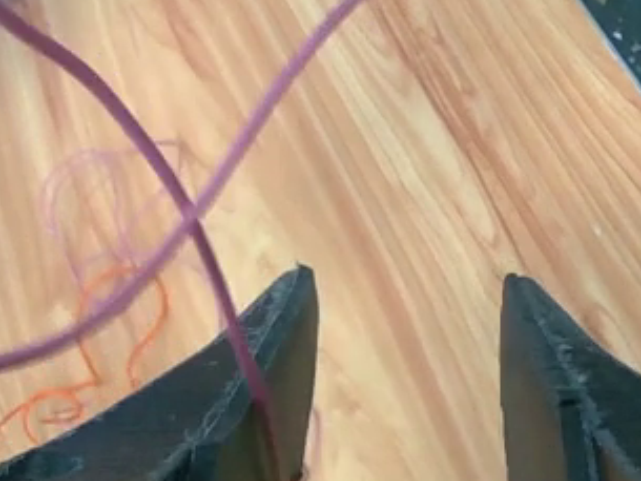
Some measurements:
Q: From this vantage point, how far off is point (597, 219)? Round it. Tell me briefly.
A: Seen from the camera, point (597, 219) lies at a depth of 31 centimeters.
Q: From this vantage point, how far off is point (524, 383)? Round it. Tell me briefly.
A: Seen from the camera, point (524, 383) lies at a depth of 12 centimeters.
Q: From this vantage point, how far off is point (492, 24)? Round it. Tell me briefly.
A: Seen from the camera, point (492, 24) lies at a depth of 35 centimeters.
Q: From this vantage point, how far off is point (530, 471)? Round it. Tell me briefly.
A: Seen from the camera, point (530, 471) lies at a depth of 11 centimeters.
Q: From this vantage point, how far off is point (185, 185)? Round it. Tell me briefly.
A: Seen from the camera, point (185, 185) lies at a depth of 44 centimeters.
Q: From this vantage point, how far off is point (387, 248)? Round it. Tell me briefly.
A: Seen from the camera, point (387, 248) lies at a depth of 36 centimeters.
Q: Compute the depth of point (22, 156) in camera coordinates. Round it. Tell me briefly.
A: Seen from the camera, point (22, 156) lies at a depth of 52 centimeters.
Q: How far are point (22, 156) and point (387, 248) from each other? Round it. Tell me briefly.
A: The real-world distance between point (22, 156) and point (387, 248) is approximately 25 centimeters.
